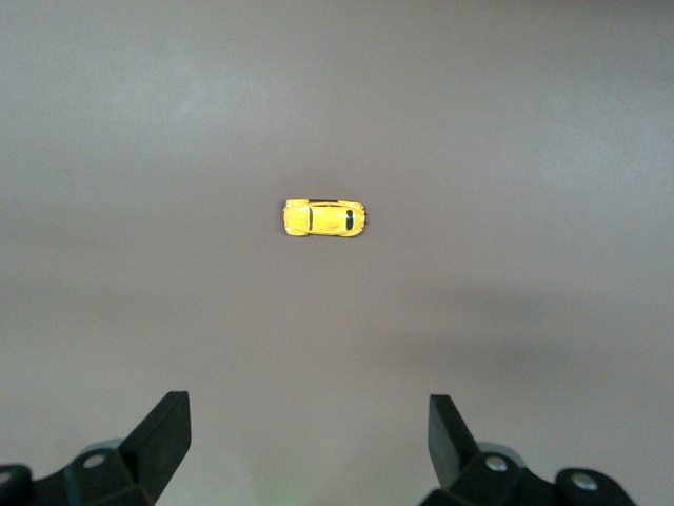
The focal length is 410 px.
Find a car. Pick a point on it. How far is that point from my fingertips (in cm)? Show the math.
Where the fingertips would meet: at (312, 403), depth ~ 16.4 cm
Car: at (325, 218), depth ~ 51.6 cm
Forward = object depth - fingertip depth = 51.6 - 16.4 = 35.2 cm
Right of the fingertips ~ -0.7 cm
Down from the fingertips ~ -10.5 cm
Distance = sqrt(forward**2 + right**2 + down**2) = sqrt(35.2**2 + (-0.7)**2 + (-10.5)**2) = 36.7 cm
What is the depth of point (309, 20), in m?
0.505
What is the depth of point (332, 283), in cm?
57.0
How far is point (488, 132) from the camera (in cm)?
52.6
